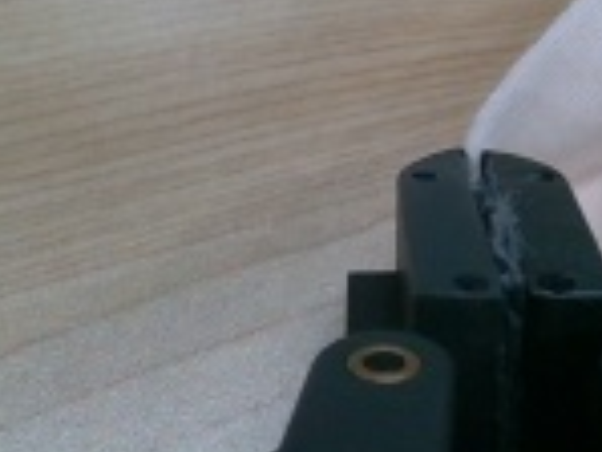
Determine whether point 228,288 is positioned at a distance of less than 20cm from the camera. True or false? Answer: True.
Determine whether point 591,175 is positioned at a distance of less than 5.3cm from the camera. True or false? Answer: False.
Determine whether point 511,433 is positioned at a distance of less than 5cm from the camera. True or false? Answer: False.
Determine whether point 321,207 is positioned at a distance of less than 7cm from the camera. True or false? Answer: False.
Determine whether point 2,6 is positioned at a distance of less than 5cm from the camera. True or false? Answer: False.
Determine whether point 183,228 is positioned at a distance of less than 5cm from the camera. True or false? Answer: False.
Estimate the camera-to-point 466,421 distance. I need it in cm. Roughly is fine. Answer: 8
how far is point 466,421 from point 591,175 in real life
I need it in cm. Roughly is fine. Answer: 5
